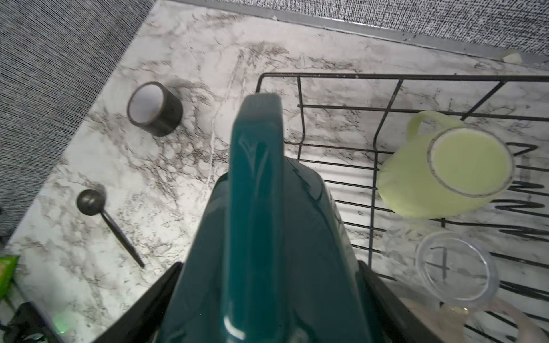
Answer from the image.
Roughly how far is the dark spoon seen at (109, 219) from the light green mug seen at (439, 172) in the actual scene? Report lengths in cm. 53 cm
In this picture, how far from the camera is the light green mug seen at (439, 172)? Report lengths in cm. 16 cm
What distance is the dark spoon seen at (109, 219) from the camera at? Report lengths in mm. 390 mm
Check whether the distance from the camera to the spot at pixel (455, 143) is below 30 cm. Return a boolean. true
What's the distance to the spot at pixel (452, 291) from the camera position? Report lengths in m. 0.16 m
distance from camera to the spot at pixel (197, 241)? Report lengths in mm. 71 mm
